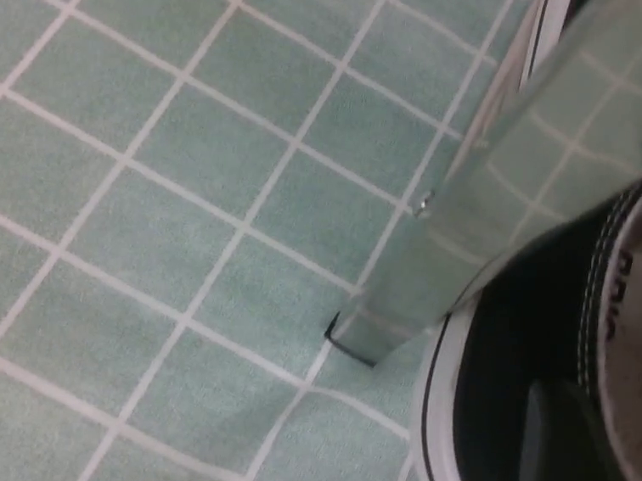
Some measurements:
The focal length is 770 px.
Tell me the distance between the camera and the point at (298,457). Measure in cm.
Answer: 26.4 centimetres
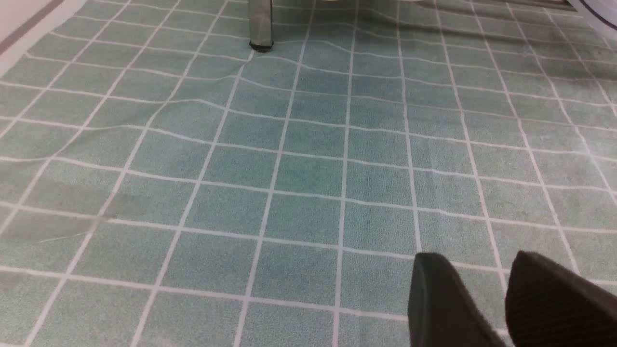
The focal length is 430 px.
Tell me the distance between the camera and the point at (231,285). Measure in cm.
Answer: 23.3 centimetres
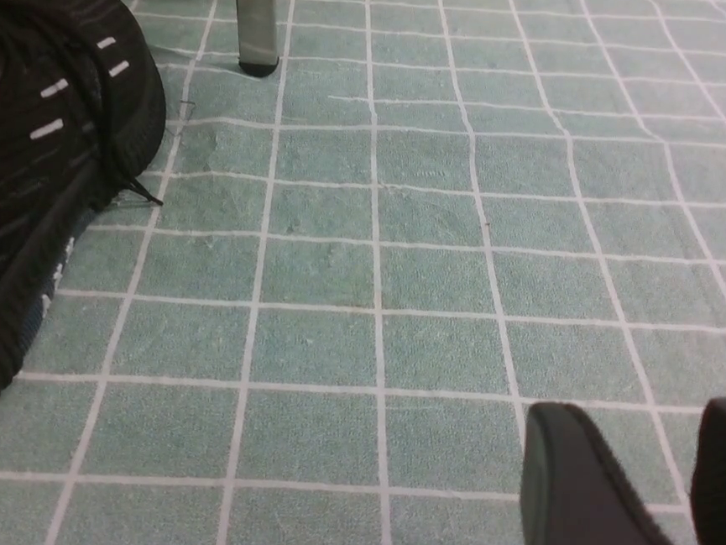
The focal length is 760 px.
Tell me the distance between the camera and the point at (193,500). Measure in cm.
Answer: 24.3 centimetres
